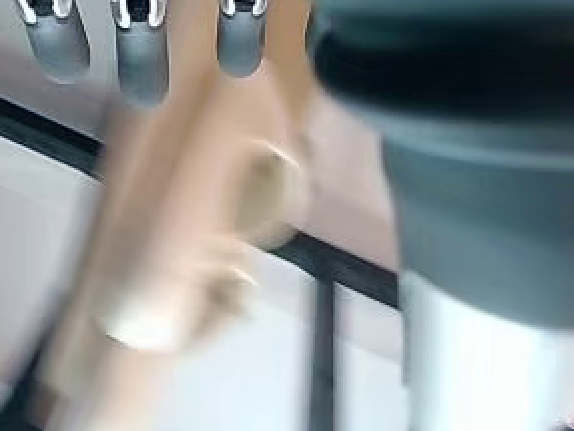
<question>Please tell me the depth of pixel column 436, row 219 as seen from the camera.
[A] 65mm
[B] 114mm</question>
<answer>A</answer>
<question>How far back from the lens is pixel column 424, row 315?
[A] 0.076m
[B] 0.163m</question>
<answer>A</answer>
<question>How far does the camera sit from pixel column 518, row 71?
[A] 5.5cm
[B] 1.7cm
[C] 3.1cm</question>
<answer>A</answer>
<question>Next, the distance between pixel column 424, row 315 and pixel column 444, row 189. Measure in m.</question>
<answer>0.019m</answer>
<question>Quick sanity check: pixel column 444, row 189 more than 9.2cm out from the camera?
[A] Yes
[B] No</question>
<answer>B</answer>
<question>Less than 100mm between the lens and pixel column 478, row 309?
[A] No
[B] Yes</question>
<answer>B</answer>
